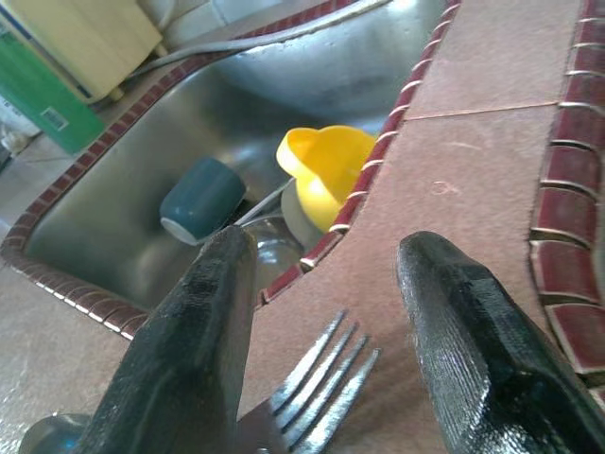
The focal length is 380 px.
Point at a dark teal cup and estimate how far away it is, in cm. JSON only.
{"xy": [209, 193], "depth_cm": 45.8}
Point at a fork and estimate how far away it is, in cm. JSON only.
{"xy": [297, 421], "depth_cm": 10.6}
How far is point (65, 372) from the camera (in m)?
0.186
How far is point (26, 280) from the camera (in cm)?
29.7
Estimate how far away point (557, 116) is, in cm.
13.6
